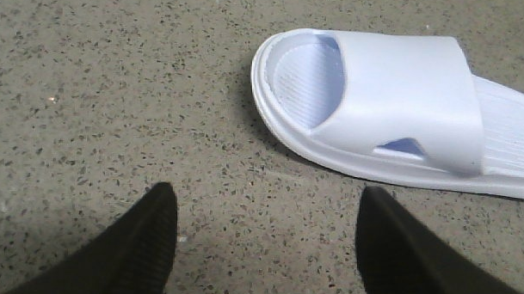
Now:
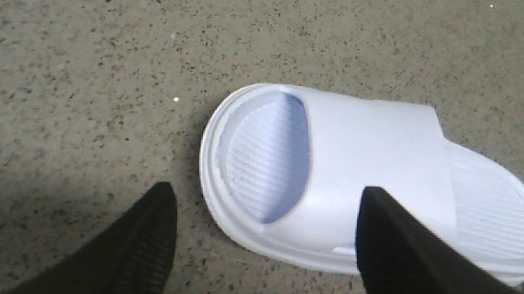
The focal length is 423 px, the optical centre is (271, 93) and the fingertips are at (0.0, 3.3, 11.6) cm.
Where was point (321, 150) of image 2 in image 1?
[354, 68]
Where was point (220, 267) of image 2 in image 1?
[277, 173]
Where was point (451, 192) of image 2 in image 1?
[477, 106]
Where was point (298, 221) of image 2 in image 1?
[340, 122]
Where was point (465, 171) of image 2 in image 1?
[495, 102]
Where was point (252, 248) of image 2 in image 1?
[303, 152]
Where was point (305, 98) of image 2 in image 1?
[335, 35]
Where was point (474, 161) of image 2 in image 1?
[503, 93]
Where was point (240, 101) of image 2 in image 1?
[280, 37]
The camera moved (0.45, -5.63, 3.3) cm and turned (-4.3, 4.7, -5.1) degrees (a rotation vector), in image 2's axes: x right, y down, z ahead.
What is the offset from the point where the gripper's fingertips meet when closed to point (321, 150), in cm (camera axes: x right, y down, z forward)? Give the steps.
In image 1: (354, 68)
Lens distortion: small
With the camera's turn undone = (354, 68) rotated by (4.3, -4.7, 5.1) degrees = (322, 42)
Shift in y = 42 - 150 = -108 px
Pixels from centre = 42 - 93 = -51 px
Depth = (focal length * move down - pixels from centre * move ahead) / shift = (423 * (-5.63) - (-51) * 3.3) / (-108) = (-2381.49 - (-168.3)) / (-108) = -2213.19 / (-108) = 20.5 cm
Right of the camera = (x - centre x) * depth / focal length = (321 - 271) * 20.5 / 423 = 2.4 cm
Down from the camera = (y - centre y) * depth / focal length = (150 - 93) * 20.5 / 423 = 2.8 cm
Offset = (right, down, depth) - fingertips = (2.4, 2.8, 20.5) - (0.0, 3.3, 11.6) = (2.4, -0.5, 8.9) cm
Between the fingers? no
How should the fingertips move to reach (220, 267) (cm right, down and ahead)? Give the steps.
In image 1: (277, 173)
Lens distortion: small
With the camera's turn undone = (277, 173) rotated by (4.3, -4.7, 5.1) degrees = (237, 139)
Shift in y = 139 - 267 = -128 px
Pixels from centre = 139 - 93 = 46 px
Depth = (focal length * move down - pixels from centre * move ahead) / shift = (423 * (-5.63) - 46 * 3.3) / (-128) = (-2381.49 - 151.8) / (-128) = -2533.29 / (-128) = 19.8 cm
Right of the camera = (x - centre x) * depth / focal length = (220 - 271) * 19.8 / 423 = -2.4 cm
Down from the camera = (y - centre y) * depth / focal length = (267 - 93) * 19.8 / 423 = 8.1 cm
Offset = (right, down, depth) - fingertips = (-2.4, 8.1, 19.8) - (0.0, 3.3, 11.6) = (-2.4, 4.8, 8.2) cm
Between the fingers? no
